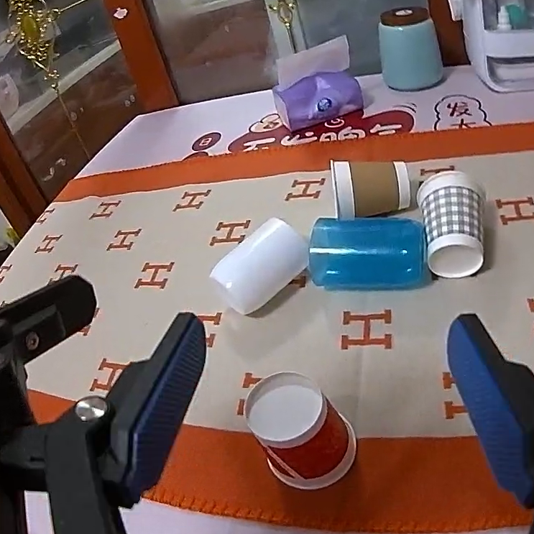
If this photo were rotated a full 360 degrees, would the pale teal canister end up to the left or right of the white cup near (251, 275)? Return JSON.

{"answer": "right"}

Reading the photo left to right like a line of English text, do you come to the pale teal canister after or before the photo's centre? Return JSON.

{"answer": "after"}

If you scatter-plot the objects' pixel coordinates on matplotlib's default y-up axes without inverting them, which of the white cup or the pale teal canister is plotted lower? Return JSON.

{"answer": "the pale teal canister"}

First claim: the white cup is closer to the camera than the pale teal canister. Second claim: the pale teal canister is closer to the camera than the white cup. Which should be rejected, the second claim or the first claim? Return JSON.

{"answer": "the second claim"}

